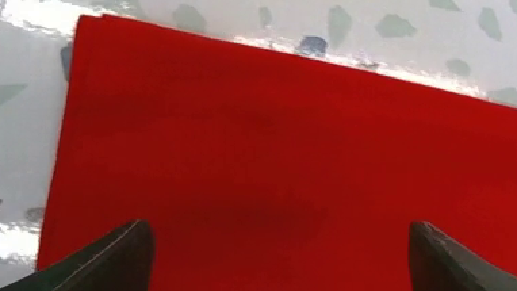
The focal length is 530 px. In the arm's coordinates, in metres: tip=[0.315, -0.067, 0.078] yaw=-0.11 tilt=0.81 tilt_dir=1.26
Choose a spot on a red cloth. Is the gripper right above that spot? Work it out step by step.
Red cloth: at (279, 171)
Where the gripper would land: (253, 198)
Gap right in the image ≈ 0.010 m
Gap up in the image ≈ 0.011 m
Image right, in the arm's axes = (cos(yaw), sin(yaw)) = (cos(-0.11), sin(-0.11)) = (0.994, -0.110)
Image up, in the arm's axes = (-sin(yaw), cos(yaw)) = (0.110, 0.994)
Move = gap right × image right + gap up × image up = 0.010 × (0.994, -0.110) + 0.011 × (0.110, 0.994) = (0.011, 0.010) m
Goal = tip + move = (0.315, -0.067) + (0.011, 0.010) = (0.326, -0.057) m
Distance to move = √(0.011² + 0.010²) = 0.015 m
Lined up (within 0.02 m)? 0.015 < 0.02, so yes
